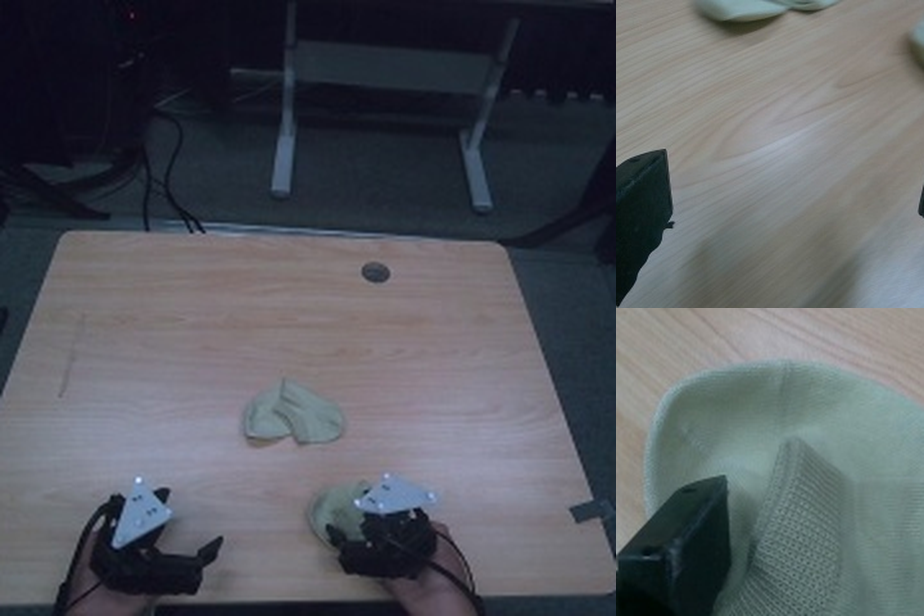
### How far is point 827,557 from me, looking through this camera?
around 8.4 cm

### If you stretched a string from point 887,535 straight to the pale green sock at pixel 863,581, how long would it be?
around 1.2 cm

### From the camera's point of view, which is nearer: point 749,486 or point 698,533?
point 698,533

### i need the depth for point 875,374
around 13.1 cm

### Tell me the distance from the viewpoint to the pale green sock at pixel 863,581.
around 8.4 cm

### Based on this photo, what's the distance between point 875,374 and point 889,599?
around 7.3 cm

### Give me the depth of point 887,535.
around 9.0 cm

